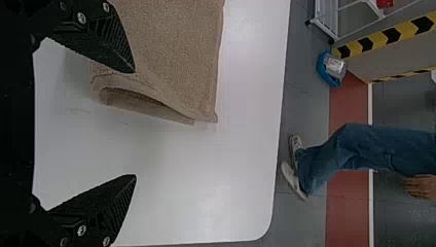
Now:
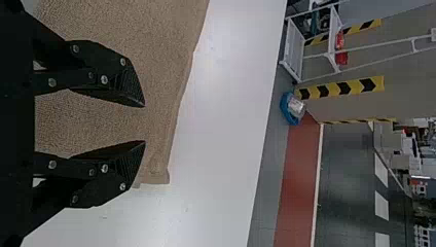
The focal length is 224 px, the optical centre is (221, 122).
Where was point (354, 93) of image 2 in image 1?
[405, 38]
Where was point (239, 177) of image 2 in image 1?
[259, 103]
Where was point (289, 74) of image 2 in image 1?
[324, 33]
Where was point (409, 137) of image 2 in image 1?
out of view
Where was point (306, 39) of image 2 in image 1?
out of view
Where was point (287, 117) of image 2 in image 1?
[326, 80]
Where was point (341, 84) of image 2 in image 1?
[388, 31]
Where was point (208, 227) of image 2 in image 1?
[230, 148]
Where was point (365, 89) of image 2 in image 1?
[420, 30]
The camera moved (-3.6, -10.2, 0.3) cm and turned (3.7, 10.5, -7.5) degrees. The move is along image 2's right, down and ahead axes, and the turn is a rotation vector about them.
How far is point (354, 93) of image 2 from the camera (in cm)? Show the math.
Same point in image 1: (405, 38)
Lens distortion: small
With the camera's turn undone = (405, 38) rotated by (-3.7, -10.5, 7.5) degrees = (349, 82)
Disparity in y = 82 - 93 = -11 px
Pixels from centre = 82 - 122 = -40 px
Depth = (focal length × move down - pixels from centre × move ahead) / disparity = (224 × (-10.2) - (-40) × 0.3) / (-11) = (-2284.8 - (-12)) / (-11) = -2272.8 / (-11) = 206.6 cm
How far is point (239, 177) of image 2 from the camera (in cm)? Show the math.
Same point in image 1: (259, 103)
Lens distortion: small
With the camera's turn undone = (259, 103) rotated by (-3.7, -10.5, 7.5) degrees = (219, 120)
Disparity in y = 120 - 177 = -57 px
Pixels from centre = 120 - 122 = -2 px
Depth = (focal length × move down - pixels from centre × move ahead) / disparity = (224 × (-10.2) - (-2) × 0.3) / (-57) = (-2284.8 - (-0.6)) / (-57) = -2284.2 / (-57) = 40.1 cm
